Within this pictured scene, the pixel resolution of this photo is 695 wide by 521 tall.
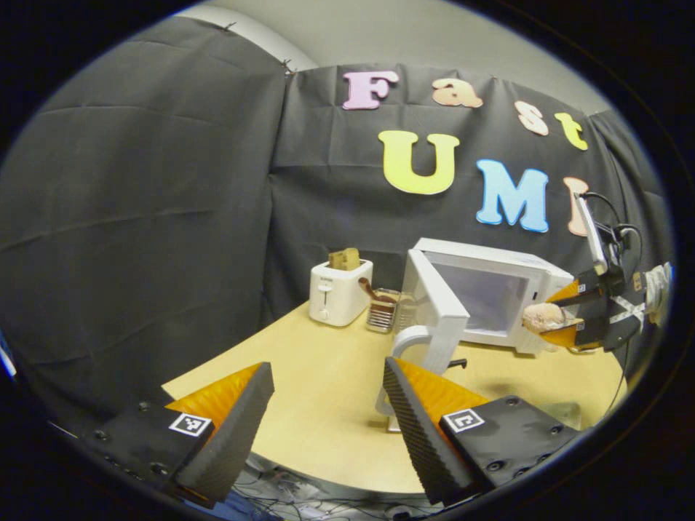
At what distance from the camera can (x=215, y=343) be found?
782mm

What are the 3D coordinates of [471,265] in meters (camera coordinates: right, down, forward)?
(0.290, 0.013, 0.487)

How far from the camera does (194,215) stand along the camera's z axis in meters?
0.649

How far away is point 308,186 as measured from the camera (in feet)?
3.233

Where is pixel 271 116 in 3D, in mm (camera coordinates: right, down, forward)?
(-345, -785, 859)

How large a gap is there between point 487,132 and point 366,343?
3.679ft

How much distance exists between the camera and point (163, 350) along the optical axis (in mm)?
554

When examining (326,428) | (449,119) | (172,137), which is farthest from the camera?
(449,119)

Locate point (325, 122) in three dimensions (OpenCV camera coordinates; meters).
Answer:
(-0.090, -0.760, 0.933)

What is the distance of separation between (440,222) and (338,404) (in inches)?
33.76

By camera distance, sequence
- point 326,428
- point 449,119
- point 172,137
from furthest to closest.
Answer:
point 449,119 > point 172,137 > point 326,428

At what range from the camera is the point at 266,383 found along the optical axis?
115mm

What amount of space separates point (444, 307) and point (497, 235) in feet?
2.903

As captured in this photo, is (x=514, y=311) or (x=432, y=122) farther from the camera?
(x=432, y=122)

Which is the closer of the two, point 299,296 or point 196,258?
point 196,258

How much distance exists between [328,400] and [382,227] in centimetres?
78.4

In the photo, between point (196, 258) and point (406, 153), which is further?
point (406, 153)

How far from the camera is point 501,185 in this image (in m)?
0.808

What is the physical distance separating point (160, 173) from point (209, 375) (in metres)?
0.662

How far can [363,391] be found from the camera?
39.1 centimetres

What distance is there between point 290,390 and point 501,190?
110.7cm

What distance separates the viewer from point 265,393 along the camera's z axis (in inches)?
4.35

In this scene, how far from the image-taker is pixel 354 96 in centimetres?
90.0
